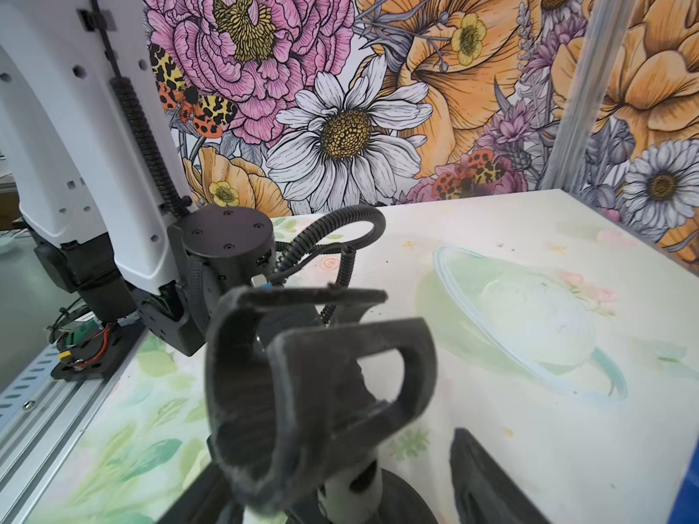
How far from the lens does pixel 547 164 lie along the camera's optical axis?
628mm

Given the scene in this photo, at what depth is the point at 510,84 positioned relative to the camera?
55.4 centimetres

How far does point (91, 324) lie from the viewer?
375 mm

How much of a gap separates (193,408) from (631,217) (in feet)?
2.230

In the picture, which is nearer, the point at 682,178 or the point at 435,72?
the point at 682,178

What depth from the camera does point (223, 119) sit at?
56.3 cm

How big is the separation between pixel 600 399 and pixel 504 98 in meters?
0.509

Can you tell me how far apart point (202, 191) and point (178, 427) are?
48.1 centimetres

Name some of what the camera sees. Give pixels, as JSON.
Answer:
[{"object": "clip", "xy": [325, 385]}]

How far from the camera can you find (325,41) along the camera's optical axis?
0.512m

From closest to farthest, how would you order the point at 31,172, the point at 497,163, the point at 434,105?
the point at 31,172 < the point at 434,105 < the point at 497,163

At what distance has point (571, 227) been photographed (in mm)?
486

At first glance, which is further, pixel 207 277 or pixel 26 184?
pixel 26 184

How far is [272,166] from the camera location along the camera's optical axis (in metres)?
0.608

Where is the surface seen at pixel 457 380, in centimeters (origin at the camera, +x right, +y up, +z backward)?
(10.7, -11.1, -28.6)

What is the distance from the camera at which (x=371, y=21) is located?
19.75 inches

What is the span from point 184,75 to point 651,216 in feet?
2.602

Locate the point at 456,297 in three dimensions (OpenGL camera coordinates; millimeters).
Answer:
(141, -45, -384)
